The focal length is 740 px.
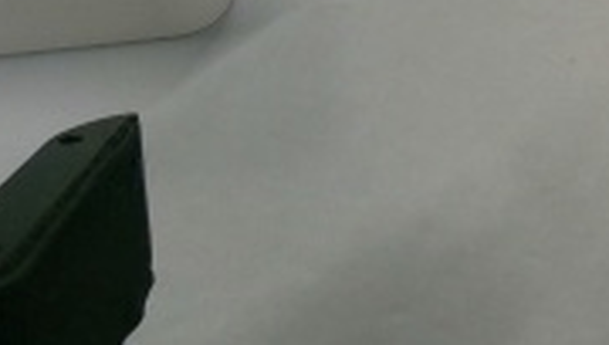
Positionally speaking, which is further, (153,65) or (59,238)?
(153,65)

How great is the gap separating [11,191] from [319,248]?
7.4 cm

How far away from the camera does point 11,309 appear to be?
0.067m

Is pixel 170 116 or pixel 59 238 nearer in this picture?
pixel 59 238

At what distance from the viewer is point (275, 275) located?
0.469 feet

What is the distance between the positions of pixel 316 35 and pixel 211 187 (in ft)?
0.134

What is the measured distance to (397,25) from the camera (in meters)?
0.160

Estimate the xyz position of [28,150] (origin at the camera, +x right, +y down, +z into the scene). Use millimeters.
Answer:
(-58, -5, 159)

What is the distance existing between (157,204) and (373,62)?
0.054 metres

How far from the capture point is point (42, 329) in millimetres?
71

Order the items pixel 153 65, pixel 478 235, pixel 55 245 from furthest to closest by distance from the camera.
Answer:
1. pixel 153 65
2. pixel 478 235
3. pixel 55 245

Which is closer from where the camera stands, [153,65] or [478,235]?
[478,235]

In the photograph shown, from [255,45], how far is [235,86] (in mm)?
11

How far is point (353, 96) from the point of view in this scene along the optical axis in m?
0.155

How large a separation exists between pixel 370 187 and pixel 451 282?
0.024 meters

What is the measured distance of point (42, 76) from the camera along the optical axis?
0.545 ft

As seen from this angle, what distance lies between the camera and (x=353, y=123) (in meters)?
0.152

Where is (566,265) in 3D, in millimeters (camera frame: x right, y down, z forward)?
(49, 17, 136)

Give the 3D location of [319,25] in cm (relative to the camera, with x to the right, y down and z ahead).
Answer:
(0.4, -3.3, 16.2)

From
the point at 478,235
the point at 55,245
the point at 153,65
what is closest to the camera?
the point at 55,245

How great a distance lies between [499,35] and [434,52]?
1.5 cm

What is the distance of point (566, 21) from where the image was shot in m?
0.154

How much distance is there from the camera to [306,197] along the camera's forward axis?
0.148 m
